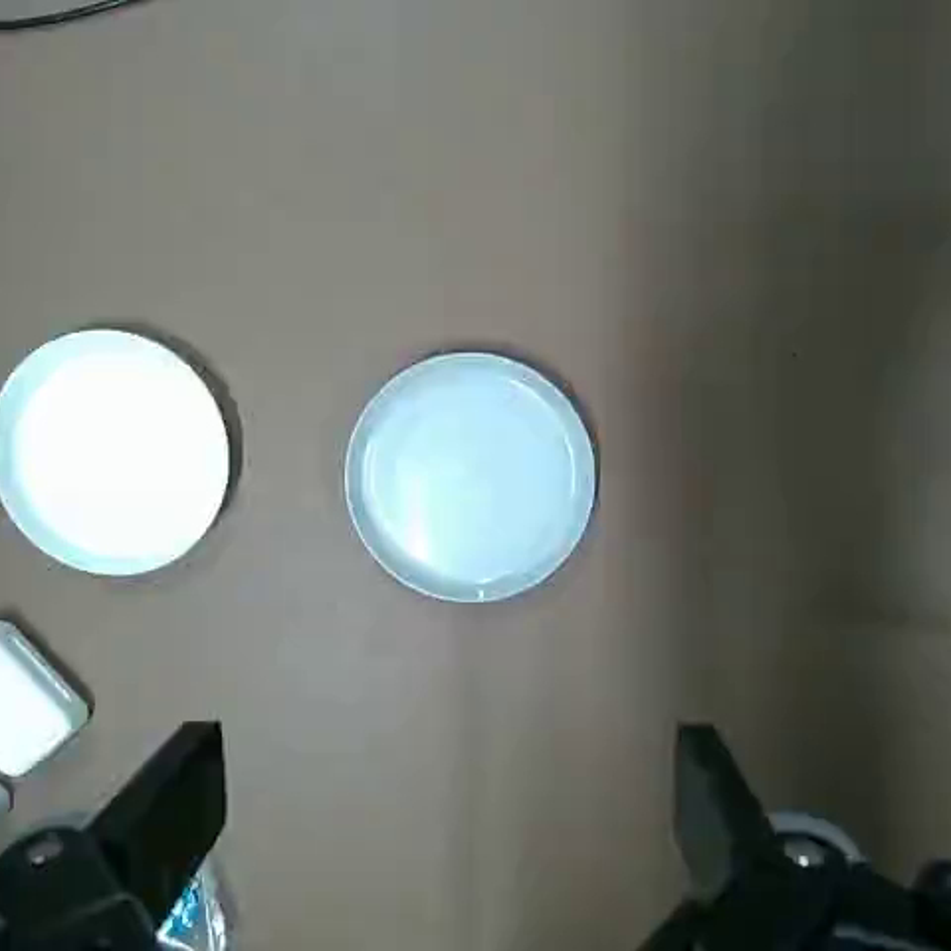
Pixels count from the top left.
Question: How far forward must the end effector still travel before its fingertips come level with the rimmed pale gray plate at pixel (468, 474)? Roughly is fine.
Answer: 43 cm

